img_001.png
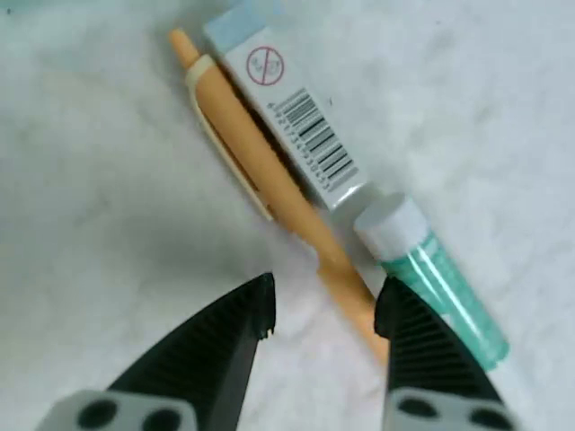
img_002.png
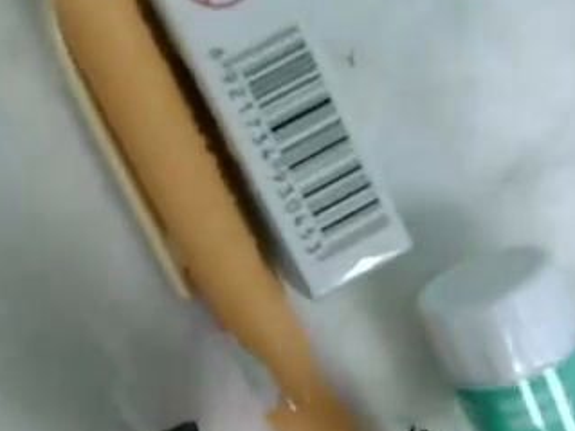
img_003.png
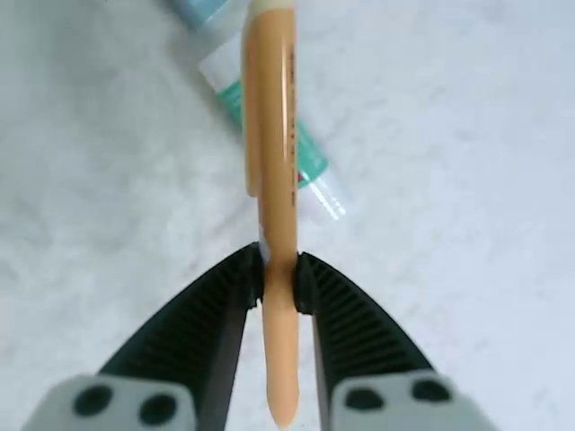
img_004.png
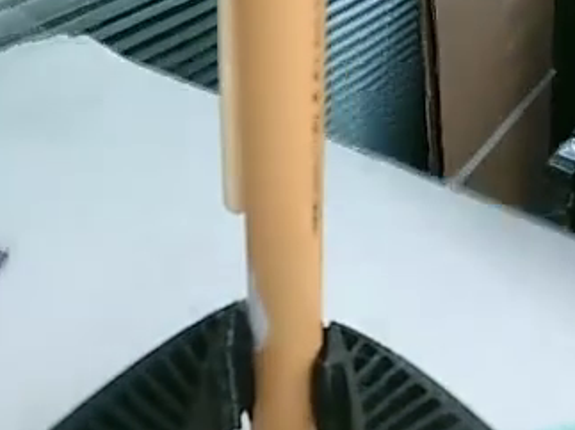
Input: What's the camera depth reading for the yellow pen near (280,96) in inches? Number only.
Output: 4.6
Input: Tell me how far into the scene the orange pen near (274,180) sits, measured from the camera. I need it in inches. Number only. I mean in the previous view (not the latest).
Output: 4.8
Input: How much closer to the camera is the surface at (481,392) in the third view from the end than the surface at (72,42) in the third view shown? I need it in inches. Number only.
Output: 1.0
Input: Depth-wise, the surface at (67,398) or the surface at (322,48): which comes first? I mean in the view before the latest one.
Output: surface at (67,398)
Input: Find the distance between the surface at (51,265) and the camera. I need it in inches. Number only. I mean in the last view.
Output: 19.7
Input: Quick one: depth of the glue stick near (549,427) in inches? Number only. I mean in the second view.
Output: 5.1
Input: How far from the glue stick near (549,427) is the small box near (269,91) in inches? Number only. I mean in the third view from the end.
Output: 2.7
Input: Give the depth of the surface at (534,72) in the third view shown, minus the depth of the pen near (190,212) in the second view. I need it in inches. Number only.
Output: 4.1
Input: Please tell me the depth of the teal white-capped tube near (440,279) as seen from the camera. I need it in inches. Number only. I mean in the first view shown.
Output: 5.7
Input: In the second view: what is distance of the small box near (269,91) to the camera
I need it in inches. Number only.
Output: 4.8
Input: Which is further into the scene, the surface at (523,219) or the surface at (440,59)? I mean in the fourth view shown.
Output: surface at (440,59)
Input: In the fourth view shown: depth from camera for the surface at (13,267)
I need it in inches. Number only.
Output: 19.8
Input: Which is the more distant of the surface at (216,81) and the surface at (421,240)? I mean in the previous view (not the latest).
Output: surface at (421,240)
